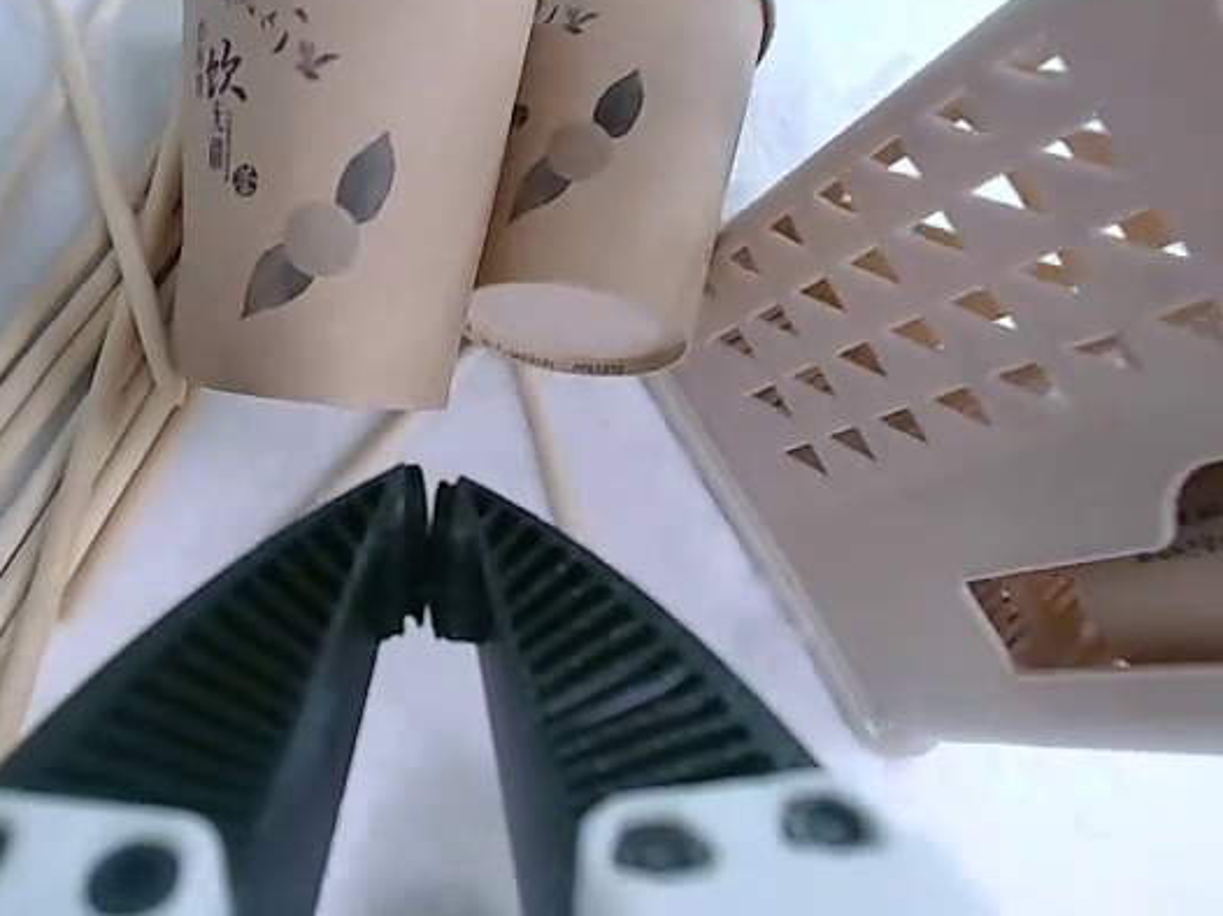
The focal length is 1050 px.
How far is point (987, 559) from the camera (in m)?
0.225
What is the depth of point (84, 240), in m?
0.226
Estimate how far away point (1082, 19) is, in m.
0.155
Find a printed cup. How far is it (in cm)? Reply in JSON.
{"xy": [356, 22], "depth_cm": 17.0}
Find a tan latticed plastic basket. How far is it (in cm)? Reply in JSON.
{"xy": [947, 405], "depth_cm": 21.2}
